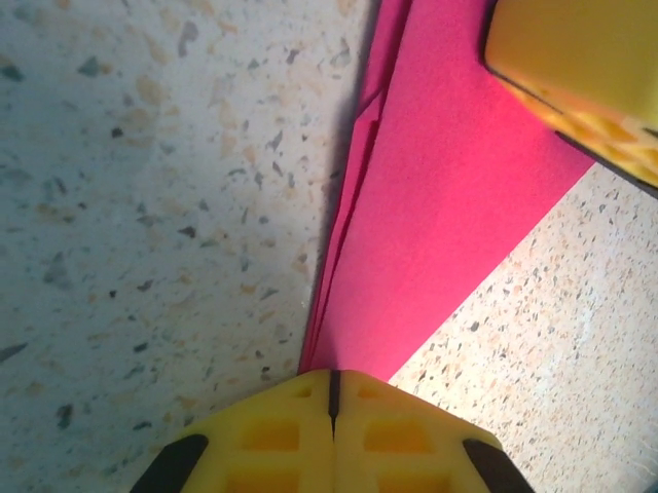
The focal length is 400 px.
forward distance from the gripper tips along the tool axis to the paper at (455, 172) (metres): 0.027
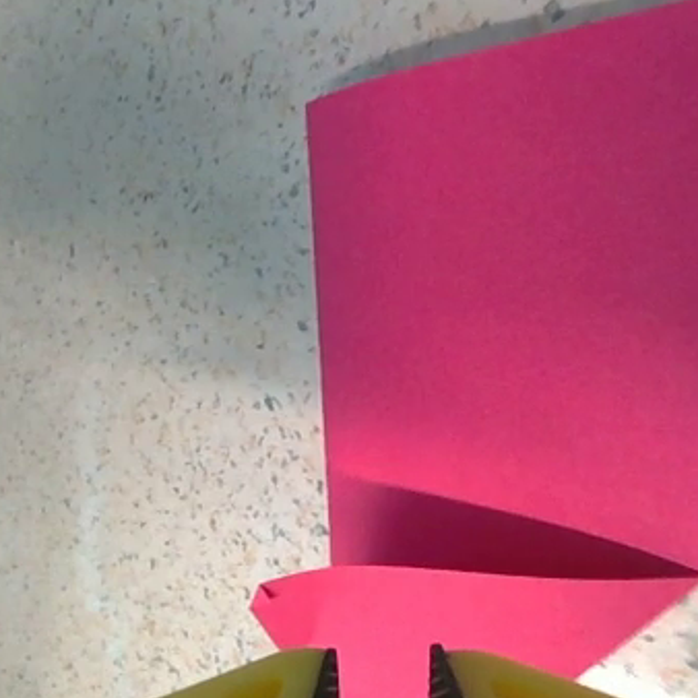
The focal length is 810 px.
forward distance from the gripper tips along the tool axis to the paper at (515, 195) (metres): 0.093
